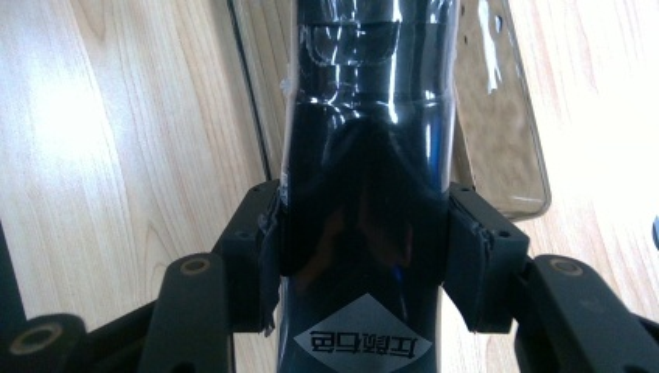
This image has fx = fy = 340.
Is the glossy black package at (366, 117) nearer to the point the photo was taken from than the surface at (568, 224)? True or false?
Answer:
True.
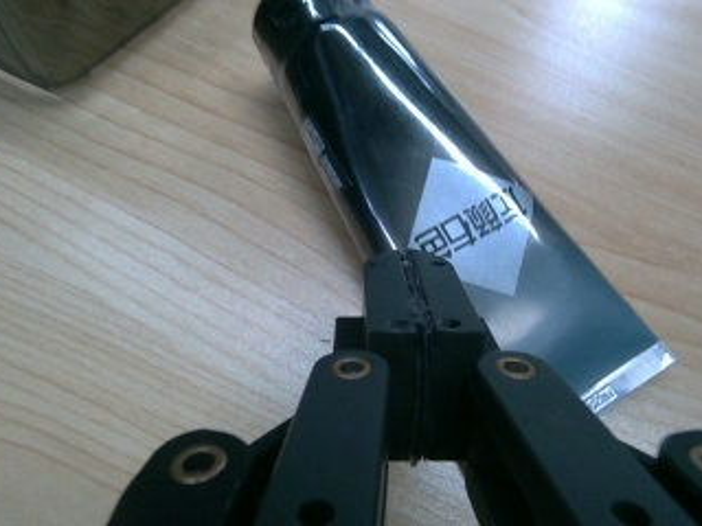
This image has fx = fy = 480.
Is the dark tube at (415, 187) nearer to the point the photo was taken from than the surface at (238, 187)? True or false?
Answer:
True.
